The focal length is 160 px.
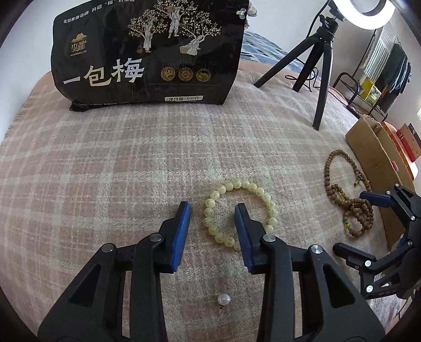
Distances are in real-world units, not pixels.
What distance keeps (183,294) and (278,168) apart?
0.469 ft

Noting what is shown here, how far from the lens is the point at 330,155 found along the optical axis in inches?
7.41

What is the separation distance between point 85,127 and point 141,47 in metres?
0.11

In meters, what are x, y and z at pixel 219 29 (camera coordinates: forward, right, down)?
(0.125, 0.009, -0.143)

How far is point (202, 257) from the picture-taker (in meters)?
0.10

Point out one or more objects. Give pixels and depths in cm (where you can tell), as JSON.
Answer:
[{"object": "pearl earring", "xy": [224, 300], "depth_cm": 8.2}, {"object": "pale cream bead bracelet", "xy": [209, 212]}, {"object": "plaid blanket", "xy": [105, 163], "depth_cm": 12.5}, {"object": "black snack bag", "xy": [147, 52], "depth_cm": 13.3}, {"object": "black tripod", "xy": [325, 72], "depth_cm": 17.9}]

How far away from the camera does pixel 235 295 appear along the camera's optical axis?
86 mm

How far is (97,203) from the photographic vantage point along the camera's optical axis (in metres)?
0.10

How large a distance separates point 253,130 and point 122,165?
145 mm

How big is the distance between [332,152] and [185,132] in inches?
8.33

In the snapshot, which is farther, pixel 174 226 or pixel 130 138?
pixel 130 138

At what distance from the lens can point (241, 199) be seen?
13.2 cm

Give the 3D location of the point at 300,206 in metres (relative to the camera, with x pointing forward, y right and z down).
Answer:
(0.136, 0.086, 0.039)

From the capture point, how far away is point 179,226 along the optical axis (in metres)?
0.09

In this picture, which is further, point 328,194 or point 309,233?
point 328,194

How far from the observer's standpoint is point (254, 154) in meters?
0.16

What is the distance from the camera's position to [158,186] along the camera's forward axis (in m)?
0.12

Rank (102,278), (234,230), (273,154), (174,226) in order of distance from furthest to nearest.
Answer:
(273,154), (234,230), (174,226), (102,278)
